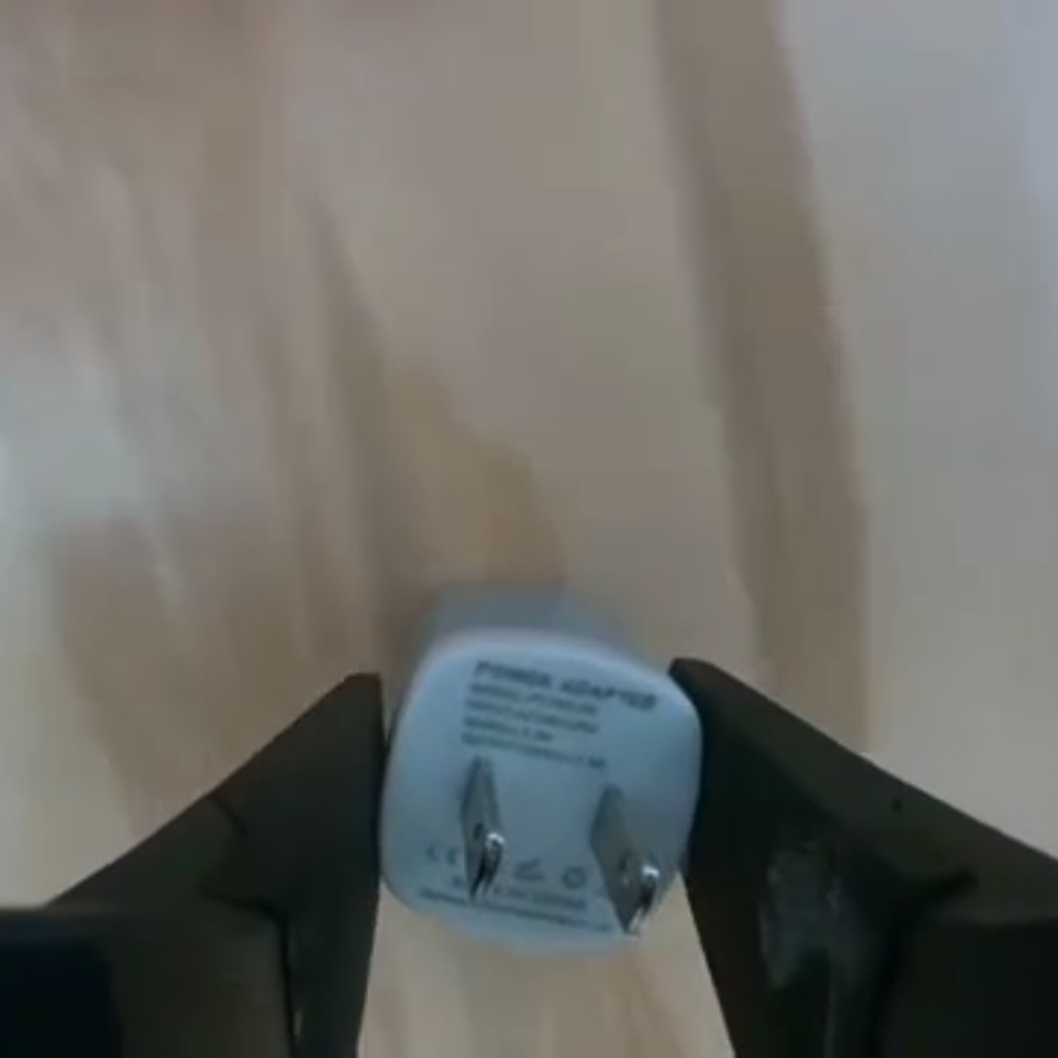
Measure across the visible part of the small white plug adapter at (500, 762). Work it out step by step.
Actual size ≈ 3.0 cm
Edge pixels: (391, 743), (695, 798)
Size in the image = sqrt((695 - 391)^2 + (798 - 743)^2) = 309 px
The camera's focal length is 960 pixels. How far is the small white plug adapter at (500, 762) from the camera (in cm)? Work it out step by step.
Depth = focal length * actual size / size in the image = 960 * 3.0 / 309 = 9.3 cm
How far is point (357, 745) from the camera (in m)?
0.085
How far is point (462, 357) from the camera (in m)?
0.125
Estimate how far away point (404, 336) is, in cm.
12.4
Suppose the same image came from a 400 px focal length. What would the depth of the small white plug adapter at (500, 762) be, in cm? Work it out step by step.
Depth = focal length * actual size / size in the image = 400 * 3.0 / 309 = 3.9 cm
